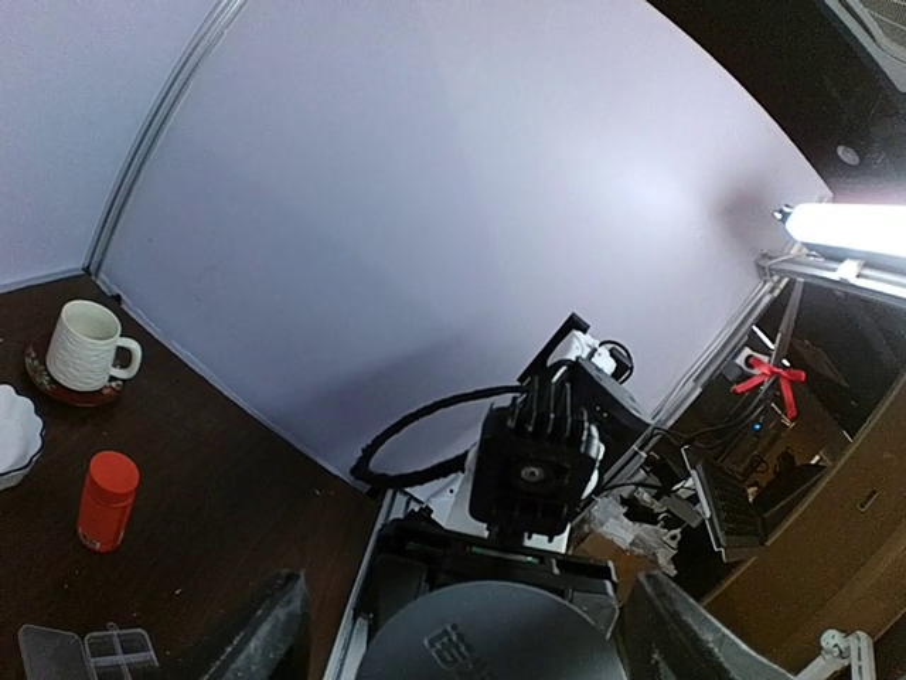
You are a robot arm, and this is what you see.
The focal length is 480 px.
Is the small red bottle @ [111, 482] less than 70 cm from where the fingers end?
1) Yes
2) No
1

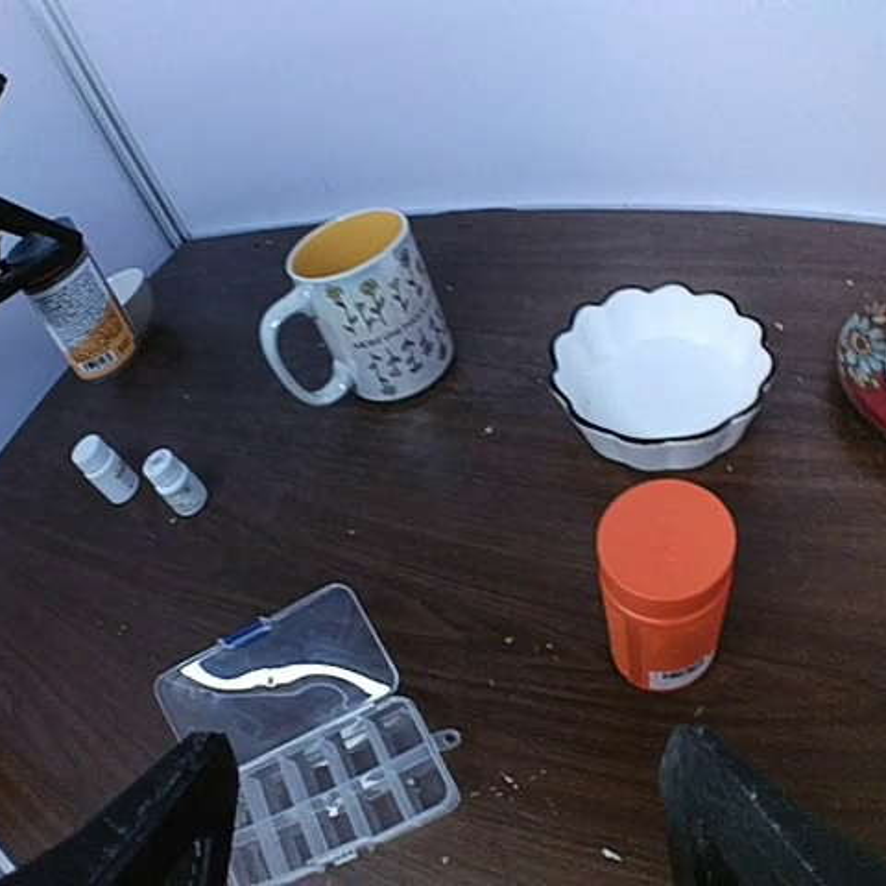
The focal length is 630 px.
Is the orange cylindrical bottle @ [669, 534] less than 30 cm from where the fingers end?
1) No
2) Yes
2

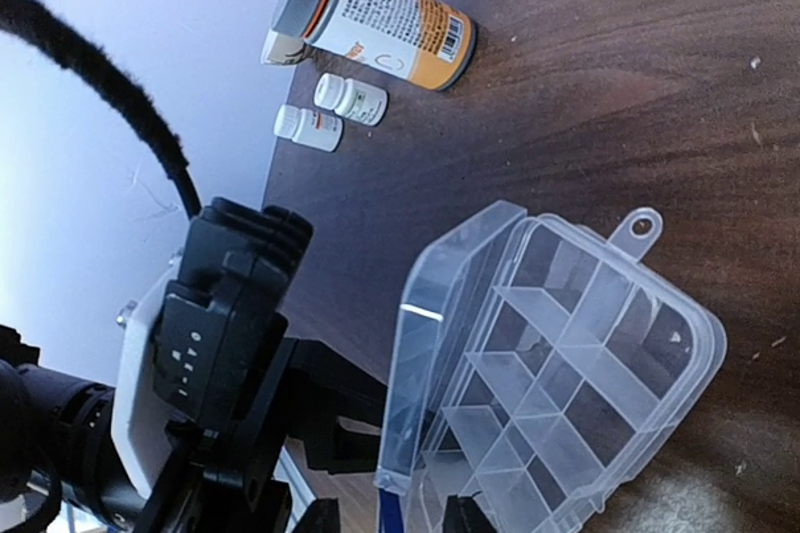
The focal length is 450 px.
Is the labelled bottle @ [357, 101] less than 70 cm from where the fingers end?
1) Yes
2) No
1

